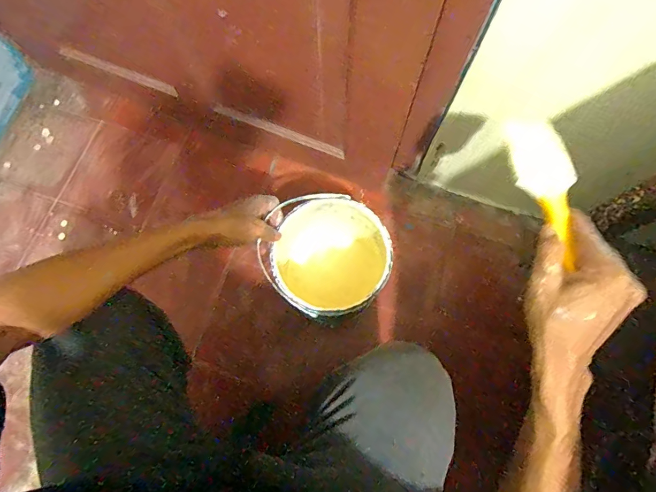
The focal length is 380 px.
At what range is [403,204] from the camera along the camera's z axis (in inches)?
30.55

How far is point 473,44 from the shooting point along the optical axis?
467 millimetres

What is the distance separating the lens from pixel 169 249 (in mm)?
459

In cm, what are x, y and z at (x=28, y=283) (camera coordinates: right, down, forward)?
(-28.4, 3.5, 36.4)

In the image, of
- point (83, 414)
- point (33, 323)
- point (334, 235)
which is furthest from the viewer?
point (334, 235)

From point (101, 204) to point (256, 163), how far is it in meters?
0.324

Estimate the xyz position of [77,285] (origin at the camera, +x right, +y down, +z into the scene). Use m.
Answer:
(-0.258, 0.041, 0.397)

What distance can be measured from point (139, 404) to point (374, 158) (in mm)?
570

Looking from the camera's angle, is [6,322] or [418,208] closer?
[6,322]

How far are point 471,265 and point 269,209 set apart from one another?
42.0 centimetres

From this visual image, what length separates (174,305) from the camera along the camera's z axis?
485mm

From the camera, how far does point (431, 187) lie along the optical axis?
77.5 cm

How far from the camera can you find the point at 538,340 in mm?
336

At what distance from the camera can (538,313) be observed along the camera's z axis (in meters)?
0.337

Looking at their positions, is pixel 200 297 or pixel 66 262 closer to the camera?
pixel 66 262

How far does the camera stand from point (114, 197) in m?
0.796

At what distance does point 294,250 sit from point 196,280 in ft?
0.786

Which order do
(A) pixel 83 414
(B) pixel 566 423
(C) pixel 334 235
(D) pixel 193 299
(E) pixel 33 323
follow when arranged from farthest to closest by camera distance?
(C) pixel 334 235 → (D) pixel 193 299 → (A) pixel 83 414 → (E) pixel 33 323 → (B) pixel 566 423

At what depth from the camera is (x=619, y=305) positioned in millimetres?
314

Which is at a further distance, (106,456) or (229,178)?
(229,178)

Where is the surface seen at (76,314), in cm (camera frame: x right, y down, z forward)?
(-26.1, 7.1, 40.0)

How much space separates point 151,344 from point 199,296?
0.081 meters

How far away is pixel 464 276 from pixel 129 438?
0.604 m
